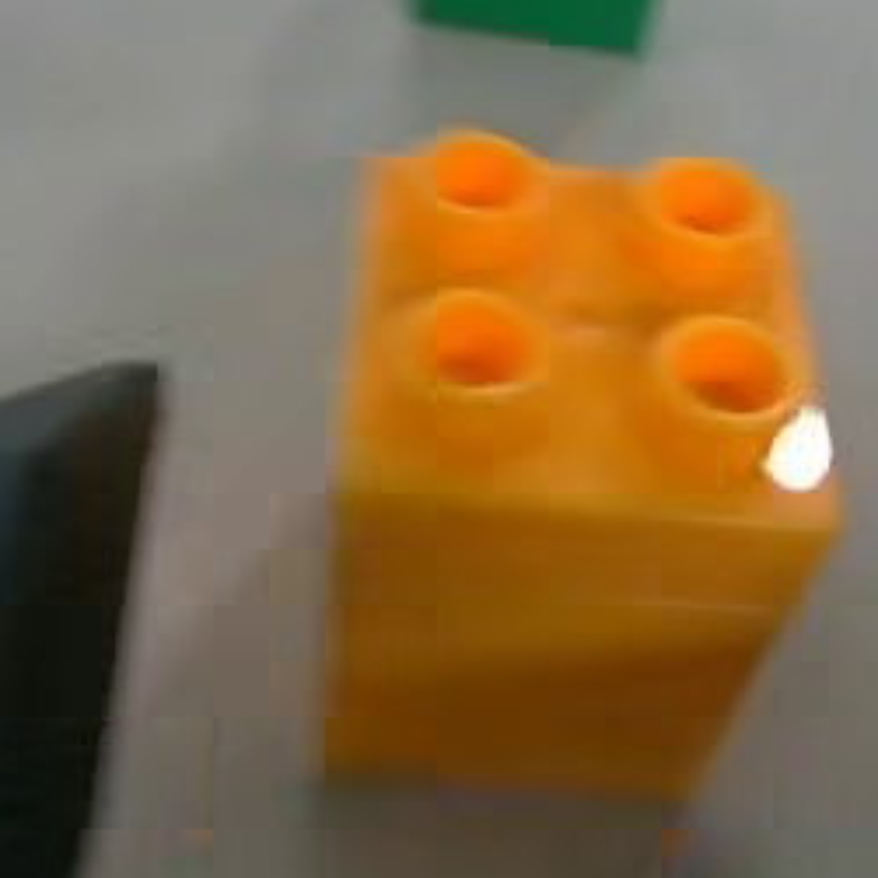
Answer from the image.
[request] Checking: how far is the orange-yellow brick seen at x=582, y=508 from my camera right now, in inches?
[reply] 3.5 in
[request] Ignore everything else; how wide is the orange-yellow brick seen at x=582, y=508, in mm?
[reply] 33 mm
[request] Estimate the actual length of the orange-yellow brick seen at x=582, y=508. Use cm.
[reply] 5.0 cm
